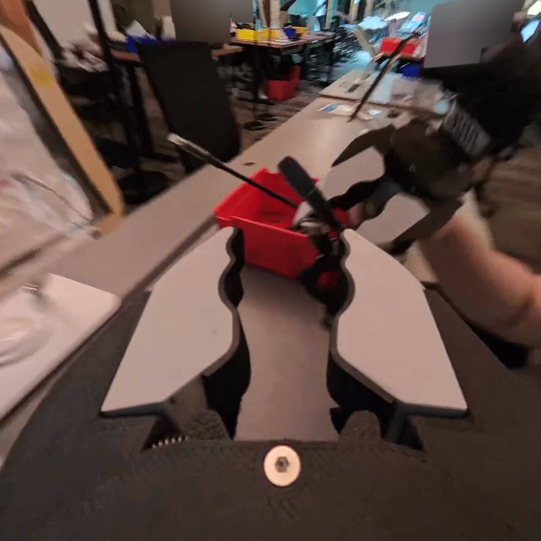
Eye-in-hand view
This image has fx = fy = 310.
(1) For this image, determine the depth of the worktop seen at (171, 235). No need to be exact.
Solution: About 0.63 m from the camera.
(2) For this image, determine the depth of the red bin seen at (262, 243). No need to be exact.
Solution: About 0.51 m from the camera.
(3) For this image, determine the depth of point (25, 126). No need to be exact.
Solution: About 0.34 m from the camera.
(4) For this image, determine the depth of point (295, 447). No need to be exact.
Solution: About 0.05 m from the camera.
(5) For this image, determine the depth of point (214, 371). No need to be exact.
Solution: About 0.07 m from the camera.
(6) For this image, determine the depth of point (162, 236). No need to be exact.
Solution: About 0.62 m from the camera.
